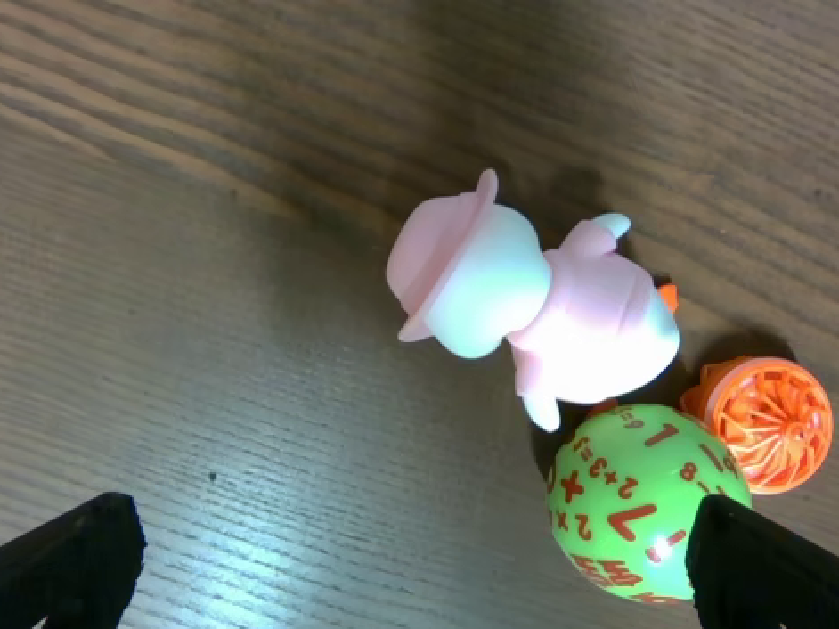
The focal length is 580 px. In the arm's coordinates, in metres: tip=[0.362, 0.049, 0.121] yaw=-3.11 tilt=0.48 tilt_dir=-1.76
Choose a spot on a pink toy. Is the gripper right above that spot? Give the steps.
Pink toy: pixel (526, 314)
Where the gripper would land: (362, 412)
Offset right in the picture ≈ 0.050 m
Offset up in the picture ≈ 0.038 m
Picture right, in the arm's axes = (cos(yaw), sin(yaw)) = (cos(-3.11), sin(-3.11)) = (-1.000, -0.032)
Picture up, in the arm's axes = (-sin(yaw), cos(yaw)) = (0.032, -1.000)
Move = offset right * picture right + offset up * picture up = 0.050 * (-1.000, -0.032) + 0.038 * (0.032, -1.000) = (-0.049, -0.040) m
New position = tip + move = (0.362, 0.049) + (-0.049, -0.040) = (0.313, 0.009) m
Length of the move = sqrt((-0.049)^2 + (-0.040)^2) = 0.063 m
Lined up (within 0.02 m)? 0.063 >= 0.02, so no
